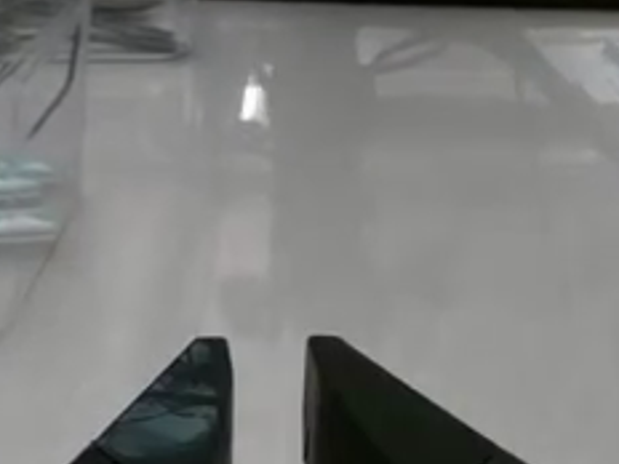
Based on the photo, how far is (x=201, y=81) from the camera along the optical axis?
0.54 metres

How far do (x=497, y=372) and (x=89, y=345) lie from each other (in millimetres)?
153

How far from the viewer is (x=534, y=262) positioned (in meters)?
0.40

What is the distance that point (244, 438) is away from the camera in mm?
291

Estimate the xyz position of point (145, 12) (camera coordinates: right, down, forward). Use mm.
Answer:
(-120, -160, 619)

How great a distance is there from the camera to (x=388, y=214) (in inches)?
16.63

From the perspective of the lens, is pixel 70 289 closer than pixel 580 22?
Yes

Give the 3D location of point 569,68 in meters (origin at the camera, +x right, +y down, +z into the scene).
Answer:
(0.167, -0.107, 0.596)

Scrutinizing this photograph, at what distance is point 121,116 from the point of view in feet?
1.62

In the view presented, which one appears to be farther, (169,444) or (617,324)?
(617,324)

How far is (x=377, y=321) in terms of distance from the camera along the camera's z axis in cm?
35.1

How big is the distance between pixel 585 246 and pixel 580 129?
127 millimetres

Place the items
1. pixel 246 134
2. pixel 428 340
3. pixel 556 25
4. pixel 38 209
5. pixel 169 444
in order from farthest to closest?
pixel 556 25
pixel 246 134
pixel 38 209
pixel 428 340
pixel 169 444

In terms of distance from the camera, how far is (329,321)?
1.144 feet

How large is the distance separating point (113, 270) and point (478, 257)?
16.1cm

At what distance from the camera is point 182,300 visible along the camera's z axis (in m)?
0.35

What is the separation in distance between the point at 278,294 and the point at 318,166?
0.376 feet

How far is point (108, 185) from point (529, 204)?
8.14 inches

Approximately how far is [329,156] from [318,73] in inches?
4.56

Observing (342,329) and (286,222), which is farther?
(286,222)

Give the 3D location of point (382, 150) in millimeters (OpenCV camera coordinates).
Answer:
(37, -44, 477)

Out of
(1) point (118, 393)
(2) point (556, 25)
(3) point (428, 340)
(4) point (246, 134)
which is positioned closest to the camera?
(1) point (118, 393)

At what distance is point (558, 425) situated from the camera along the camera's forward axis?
0.31 metres
